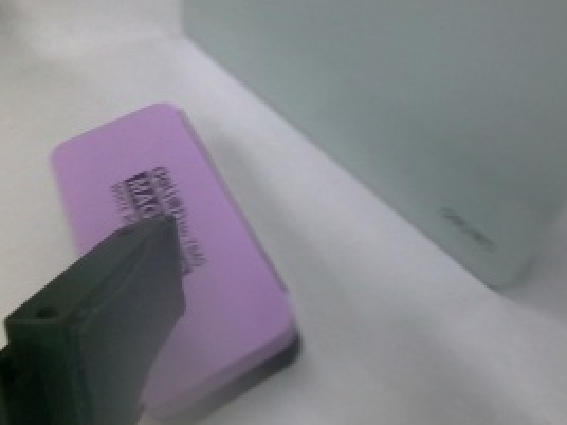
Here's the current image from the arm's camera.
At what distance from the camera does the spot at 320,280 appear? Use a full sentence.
The spot at 320,280 sits 166mm from the camera.

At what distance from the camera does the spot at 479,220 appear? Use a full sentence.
The spot at 479,220 sits 148mm from the camera.

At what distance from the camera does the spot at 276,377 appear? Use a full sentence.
The spot at 276,377 sits 150mm from the camera.

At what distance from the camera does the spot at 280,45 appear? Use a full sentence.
The spot at 280,45 sits 197mm from the camera.

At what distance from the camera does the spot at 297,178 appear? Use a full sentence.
The spot at 297,178 sits 193mm from the camera.

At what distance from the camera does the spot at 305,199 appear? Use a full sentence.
The spot at 305,199 sits 186mm from the camera.

